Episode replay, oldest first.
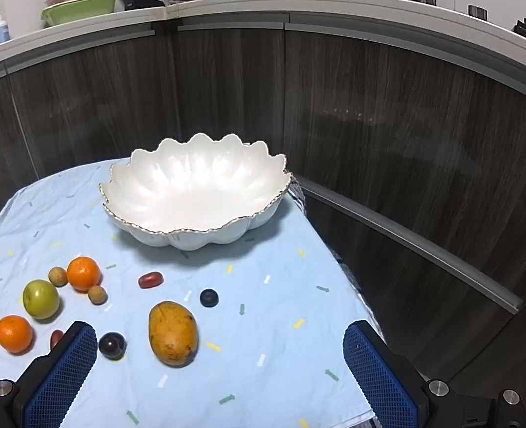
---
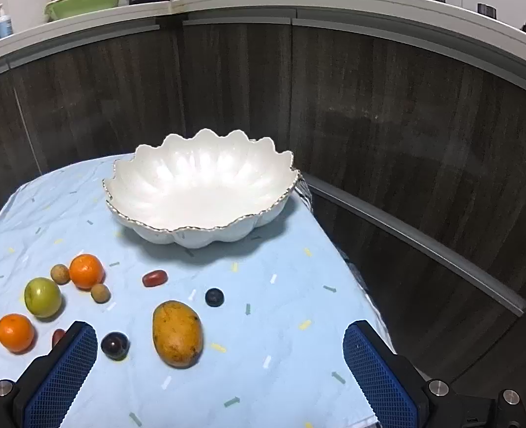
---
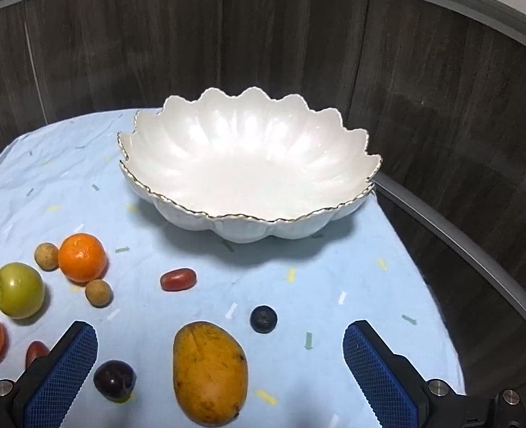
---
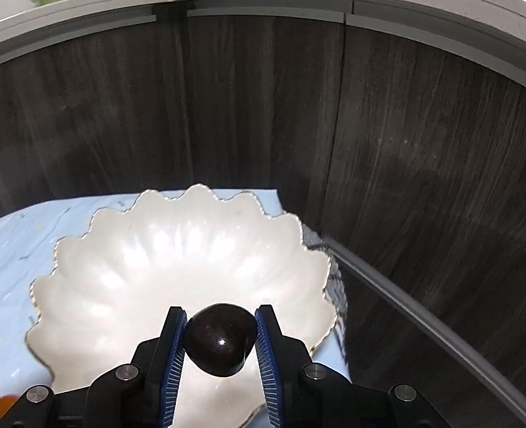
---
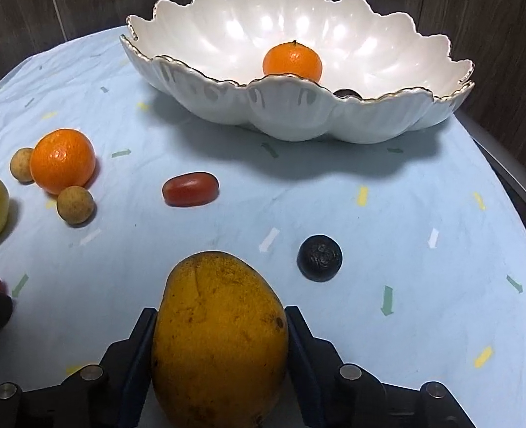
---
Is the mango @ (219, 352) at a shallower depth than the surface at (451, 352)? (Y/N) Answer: Y
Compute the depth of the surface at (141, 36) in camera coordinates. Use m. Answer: 0.197 meters
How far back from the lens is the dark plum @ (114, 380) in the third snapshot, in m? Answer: 0.156 meters
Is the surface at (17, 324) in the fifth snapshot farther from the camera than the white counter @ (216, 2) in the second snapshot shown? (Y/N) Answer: N
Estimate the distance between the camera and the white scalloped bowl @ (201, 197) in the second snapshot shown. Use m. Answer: 0.484 meters
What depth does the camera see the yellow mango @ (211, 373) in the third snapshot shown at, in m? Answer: 0.160 meters
